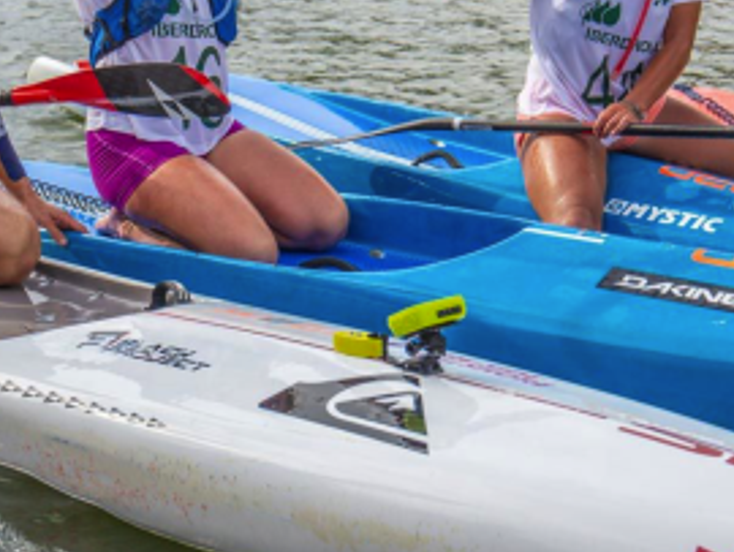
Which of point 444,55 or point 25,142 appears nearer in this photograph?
point 25,142

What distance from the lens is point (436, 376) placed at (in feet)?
12.3

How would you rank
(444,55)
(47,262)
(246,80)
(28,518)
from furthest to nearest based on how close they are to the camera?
1. (444,55)
2. (246,80)
3. (47,262)
4. (28,518)

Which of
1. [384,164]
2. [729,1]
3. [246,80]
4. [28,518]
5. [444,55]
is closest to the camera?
[28,518]

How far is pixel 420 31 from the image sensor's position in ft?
50.0

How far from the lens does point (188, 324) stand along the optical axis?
4.24 meters

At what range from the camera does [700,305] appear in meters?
4.30

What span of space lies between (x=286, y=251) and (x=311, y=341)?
1184mm

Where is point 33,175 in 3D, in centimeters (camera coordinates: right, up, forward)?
(-149, 46, 652)

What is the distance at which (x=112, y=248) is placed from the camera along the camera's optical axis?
4.98 m

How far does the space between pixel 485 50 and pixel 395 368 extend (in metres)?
10.2

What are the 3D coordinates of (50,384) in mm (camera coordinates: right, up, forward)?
(-877, -299, 4083)

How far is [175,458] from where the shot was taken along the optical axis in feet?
12.2

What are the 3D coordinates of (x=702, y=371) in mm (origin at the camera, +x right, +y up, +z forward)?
(1006, -288, 4164)

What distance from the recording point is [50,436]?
403cm

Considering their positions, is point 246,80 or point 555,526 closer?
point 555,526

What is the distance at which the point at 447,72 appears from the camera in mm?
12245

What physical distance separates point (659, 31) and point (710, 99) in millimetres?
1794

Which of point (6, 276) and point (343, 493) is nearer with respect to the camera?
point (343, 493)

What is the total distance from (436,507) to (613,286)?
4.50 feet

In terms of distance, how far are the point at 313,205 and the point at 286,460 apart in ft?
5.60

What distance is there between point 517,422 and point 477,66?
30.7ft

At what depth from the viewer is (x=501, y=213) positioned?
542 cm
